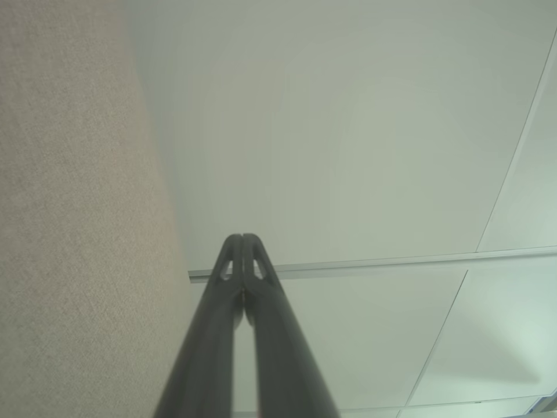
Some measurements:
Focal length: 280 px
depth to pixel 300,303 (mm):
1114
pixel 379,255 distance from viewpoint (mm):
1036
pixel 314,310 behind pixel 368,72 (depth) (mm):
401
